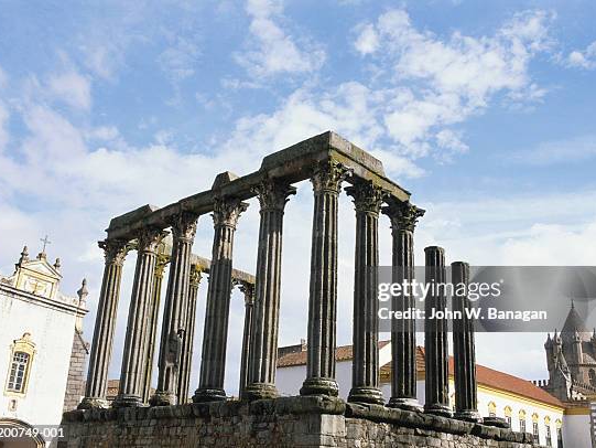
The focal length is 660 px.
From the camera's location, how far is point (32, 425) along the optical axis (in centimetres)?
2759

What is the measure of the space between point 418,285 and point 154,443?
26.4 feet

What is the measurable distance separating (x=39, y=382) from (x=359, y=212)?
1896cm

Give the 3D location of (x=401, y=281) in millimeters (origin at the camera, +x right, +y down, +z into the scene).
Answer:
(2673, 1492, 16882)

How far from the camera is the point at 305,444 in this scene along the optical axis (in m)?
12.6

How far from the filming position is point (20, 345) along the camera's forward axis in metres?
27.5

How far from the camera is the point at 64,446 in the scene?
19221 millimetres

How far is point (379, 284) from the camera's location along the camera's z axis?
17090 mm

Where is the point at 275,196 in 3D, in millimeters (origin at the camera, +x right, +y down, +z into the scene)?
(-543, -667, 16193)

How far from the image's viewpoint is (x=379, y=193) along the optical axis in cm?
1606

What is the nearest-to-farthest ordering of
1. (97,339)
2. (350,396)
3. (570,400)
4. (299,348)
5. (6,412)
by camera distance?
(350,396) → (97,339) → (6,412) → (299,348) → (570,400)

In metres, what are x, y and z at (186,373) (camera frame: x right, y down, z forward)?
(-3.49, 4.69, 20.61)

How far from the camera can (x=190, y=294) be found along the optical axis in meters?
22.2

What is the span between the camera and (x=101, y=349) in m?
20.3

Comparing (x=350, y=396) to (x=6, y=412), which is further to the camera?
(x=6, y=412)

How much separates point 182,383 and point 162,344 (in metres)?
2.57

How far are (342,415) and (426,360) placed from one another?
520 cm

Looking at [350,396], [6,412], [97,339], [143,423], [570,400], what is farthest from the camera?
[570,400]

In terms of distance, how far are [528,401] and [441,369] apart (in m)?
31.5

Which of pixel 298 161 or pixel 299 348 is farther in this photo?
pixel 299 348

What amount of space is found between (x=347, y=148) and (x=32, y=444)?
20.9 meters

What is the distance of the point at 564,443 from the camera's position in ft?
164
